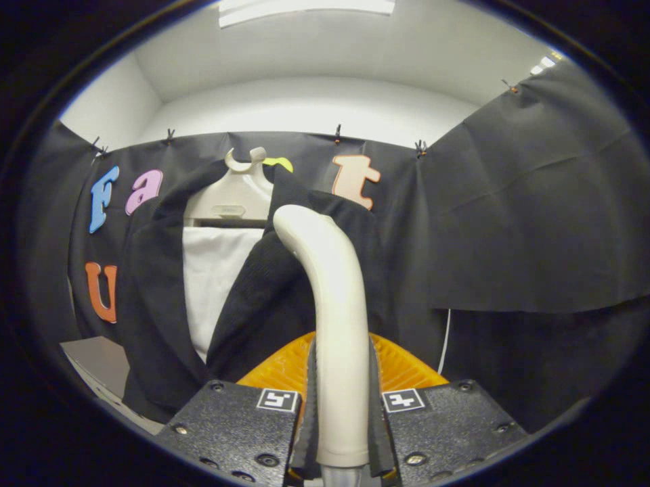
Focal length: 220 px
- Which is at a greater distance from the camera, the surface at [243, 213] or the dark jacket at [271, 284]?
[A] the surface at [243, 213] [B] the dark jacket at [271, 284]
- A
- How much further away from here is the surface at [384, 174] than the white shirt at [214, 278]?
[A] 32.0 cm [B] 60.3 cm
- B
- Does the gap between the lens and the surface at [424, 185] exceed 60 cm?
[A] No [B] Yes
- B
- What's the as-the-crow-flies distance from the dark jacket at [271, 284] to the white shirt at [214, 278]?
[A] 8.1 cm [B] 3.7 cm
- A
